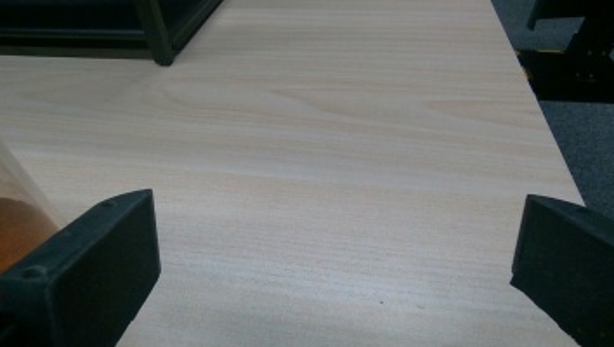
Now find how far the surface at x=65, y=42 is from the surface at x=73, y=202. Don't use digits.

twenty-one centimetres

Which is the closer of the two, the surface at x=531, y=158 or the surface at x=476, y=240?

the surface at x=476, y=240

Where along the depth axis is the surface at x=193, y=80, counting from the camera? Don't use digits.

twenty-nine centimetres

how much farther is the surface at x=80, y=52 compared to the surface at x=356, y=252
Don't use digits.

fifteen centimetres

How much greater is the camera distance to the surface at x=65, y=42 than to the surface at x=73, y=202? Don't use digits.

thirteen centimetres

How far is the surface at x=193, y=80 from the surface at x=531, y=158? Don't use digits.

twenty-three centimetres

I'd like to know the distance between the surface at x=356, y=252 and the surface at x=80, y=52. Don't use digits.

thirty centimetres

